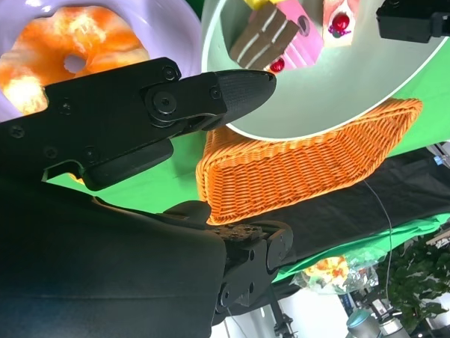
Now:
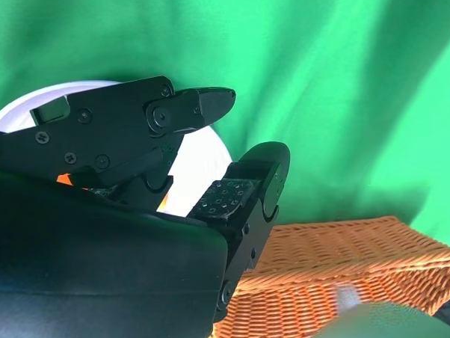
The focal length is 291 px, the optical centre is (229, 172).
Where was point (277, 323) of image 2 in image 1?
[258, 189]
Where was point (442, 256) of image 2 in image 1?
[391, 106]
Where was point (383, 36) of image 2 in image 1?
out of view
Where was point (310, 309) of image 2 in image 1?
[285, 174]
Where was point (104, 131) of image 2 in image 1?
on the gripper
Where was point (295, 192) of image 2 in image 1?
hidden
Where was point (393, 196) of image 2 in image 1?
hidden
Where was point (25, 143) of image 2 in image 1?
on the gripper
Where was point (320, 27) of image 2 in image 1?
out of view
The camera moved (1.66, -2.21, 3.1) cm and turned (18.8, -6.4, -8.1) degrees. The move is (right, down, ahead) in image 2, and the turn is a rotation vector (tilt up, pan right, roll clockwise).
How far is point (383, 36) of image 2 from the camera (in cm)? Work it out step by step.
Same point in image 1: out of view, so can't triangulate
Depth ~ 21.8 cm
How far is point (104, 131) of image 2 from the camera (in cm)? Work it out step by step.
Same point in image 1: it moves with the camera, so can't triangulate
Depth ~ 9.9 cm
